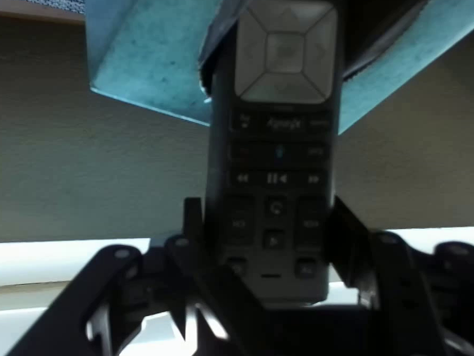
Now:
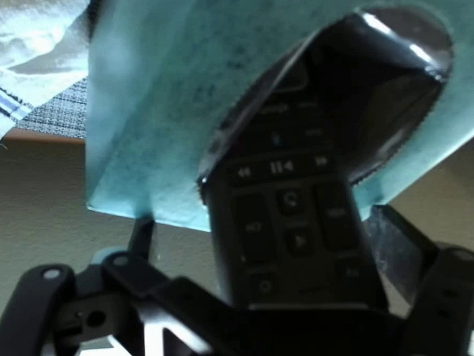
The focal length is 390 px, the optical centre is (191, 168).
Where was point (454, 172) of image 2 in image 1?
[472, 85]
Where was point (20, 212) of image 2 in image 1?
[13, 107]
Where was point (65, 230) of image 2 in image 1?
[62, 126]
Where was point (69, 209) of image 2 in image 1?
[65, 106]
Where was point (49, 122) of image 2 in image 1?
out of view
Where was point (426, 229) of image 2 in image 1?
[441, 138]
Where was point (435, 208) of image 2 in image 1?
[452, 118]
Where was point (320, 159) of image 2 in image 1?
moved
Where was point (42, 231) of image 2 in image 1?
[37, 126]
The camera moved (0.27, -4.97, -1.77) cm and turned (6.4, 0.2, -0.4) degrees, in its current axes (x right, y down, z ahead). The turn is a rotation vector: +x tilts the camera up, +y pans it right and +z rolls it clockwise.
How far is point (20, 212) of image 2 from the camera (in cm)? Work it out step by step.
Same point in image 1: (13, 107)
Lens distortion: small
With the camera's turn undone = (13, 107) rotated by (-6.4, -0.2, 0.4) degrees = (14, 150)
Shift in y = 150 − 212 = -62 px
Pixels from centre = 150 − 168 = -18 px
Depth = (focal length × move down − pixels from centre × move ahead) / shift = (390 × (-4.97) − (-18) × (-1.77)) / (-62) = (-1938.3 − 31.86) / (-62) = -1970.16 / (-62) = 31.8 cm
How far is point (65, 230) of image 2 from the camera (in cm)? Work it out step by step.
Same point in image 1: (62, 126)
Lens distortion: small
With the camera's turn undone = (62, 126) rotated by (-6.4, -0.2, 0.4) degrees = (61, 169)
Shift in y = 169 − 230 = -61 px
Pixels from centre = 169 − 168 = 1 px
Depth = (focal length × move down − pixels from centre × move ahead) / shift = (390 × (-4.97) − 1 × (-1.77)) / (-61) = (-1938.3 − (-1.77)) / (-61) = -1936.53 / (-61) = 31.7 cm
